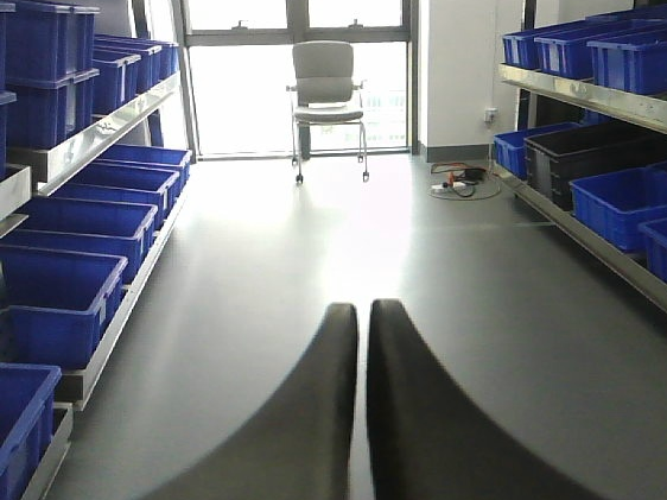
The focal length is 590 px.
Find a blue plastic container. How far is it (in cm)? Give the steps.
Location: (27, 385)
Endpoints: (30, 365), (30, 479)
Size in the image = 479 − 365 = 114 px
Physical size ≈ 20.7 cm
Distance from the camera = focal length × physical size ÷ size in the image = 590 × 20.7 ÷ 114 = 107.1 cm
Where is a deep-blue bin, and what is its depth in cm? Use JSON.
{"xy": [626, 195], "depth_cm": 235.0}
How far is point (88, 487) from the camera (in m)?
1.36
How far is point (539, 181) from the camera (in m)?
2.69
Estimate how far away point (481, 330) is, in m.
1.96
